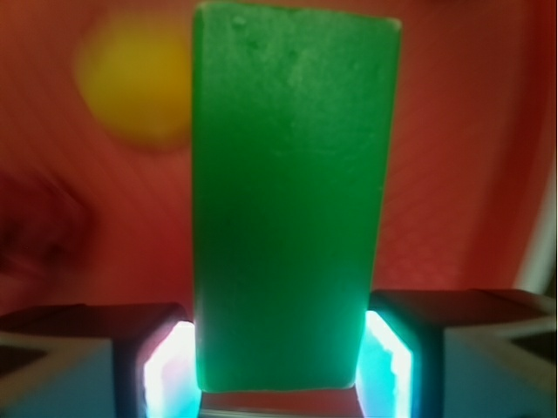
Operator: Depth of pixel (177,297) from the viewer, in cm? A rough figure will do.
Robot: 12cm
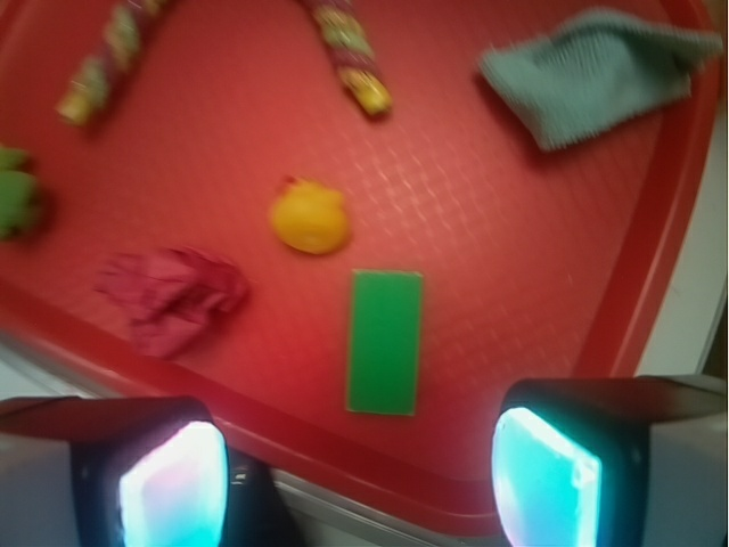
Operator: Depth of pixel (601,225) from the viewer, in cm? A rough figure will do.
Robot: 16cm
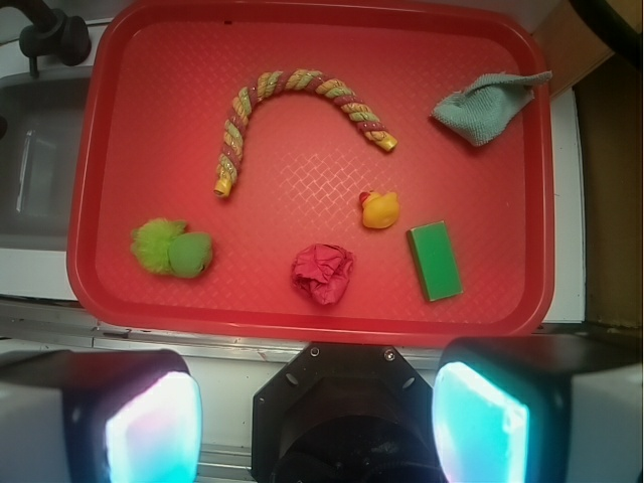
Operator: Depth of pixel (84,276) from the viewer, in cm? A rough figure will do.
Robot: 29cm
